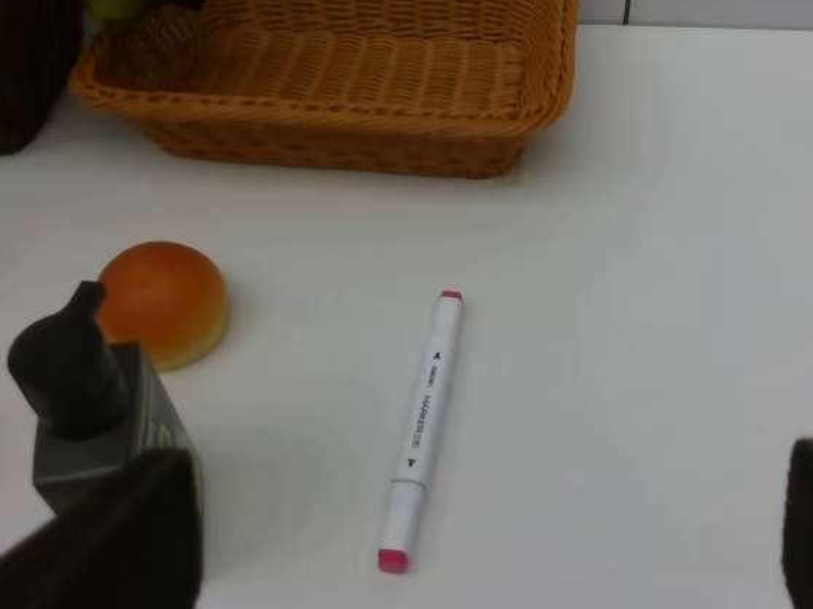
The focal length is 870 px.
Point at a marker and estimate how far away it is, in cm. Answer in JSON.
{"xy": [413, 474], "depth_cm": 40.2}
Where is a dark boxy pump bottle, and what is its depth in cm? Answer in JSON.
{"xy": [98, 398], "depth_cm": 31.4}
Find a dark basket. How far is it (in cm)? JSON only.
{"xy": [37, 54], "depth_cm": 56.7}
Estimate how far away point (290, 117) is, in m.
0.491
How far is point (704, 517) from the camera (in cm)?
40.1
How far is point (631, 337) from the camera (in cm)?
47.0
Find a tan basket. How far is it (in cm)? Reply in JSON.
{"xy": [415, 61], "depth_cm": 64.0}
